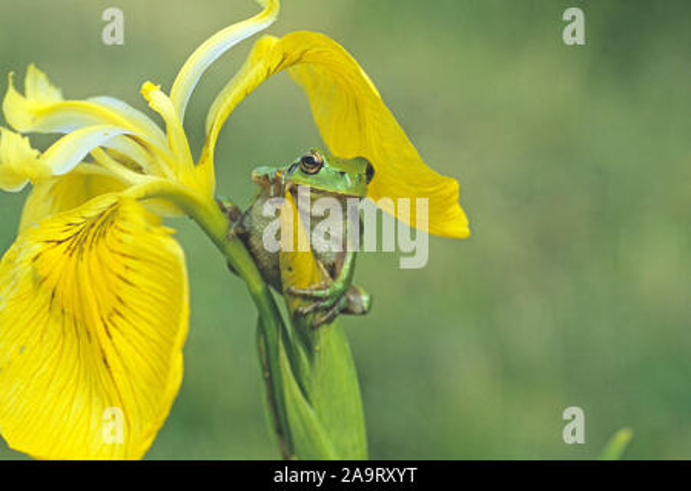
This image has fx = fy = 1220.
Compared to 5 cm, is the drooping petal near 347,125 wider?
[A] No [B] Yes
=> A
Let's figure out how wide the green tree frog is. No need to be exact.
=> 2 cm.
